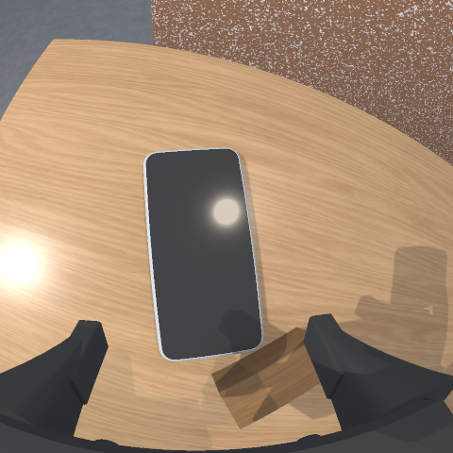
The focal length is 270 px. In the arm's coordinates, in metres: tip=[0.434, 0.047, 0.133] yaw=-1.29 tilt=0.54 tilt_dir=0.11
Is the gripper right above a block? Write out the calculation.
Block: pixel (266, 378)
Going straight down, the gripper lands at: (192, 311)
Offset right in the image ≈ 0.041 m
Offset up in the image ≈ -0.041 m
Image right, in the arm's axes = (cos(yaw), sin(yaw)) = (cos(-1.29), sin(-1.29)) = (0.277, -0.961)
Image up, in the arm's axes = (-sin(yaw), cos(yaw)) = (0.961, 0.277)
Move = offset right × image right + offset up × image up = 0.041 × (0.277, -0.961) + (-0.041) × (0.961, 0.277) = (-0.028, -0.051) m
New position = tip + move = (0.434, 0.047) + (-0.028, -0.051) = (0.406, -0.004) m
Distance to move = √((-0.028)² + (-0.051)²) = 0.058 m
Lined up (within 0.02 m)? 0.058 ≥ 0.02, so no
